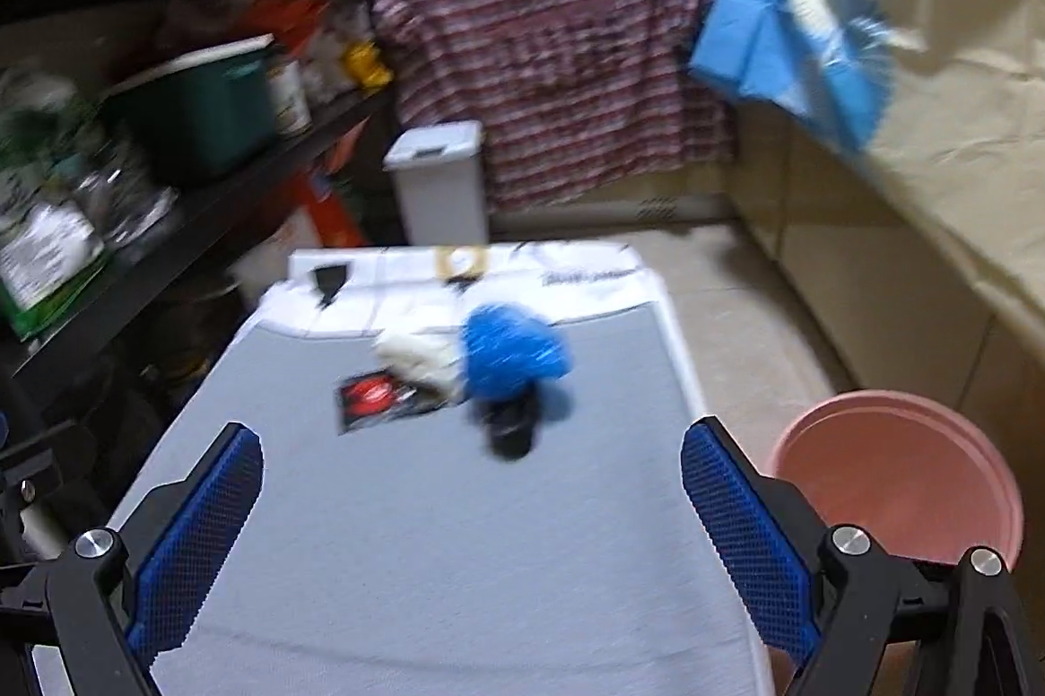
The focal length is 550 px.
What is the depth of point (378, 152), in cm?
132.3
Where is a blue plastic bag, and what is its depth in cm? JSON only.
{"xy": [512, 351], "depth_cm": 41.4}
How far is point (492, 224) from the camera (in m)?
1.440
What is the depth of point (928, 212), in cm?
38.6
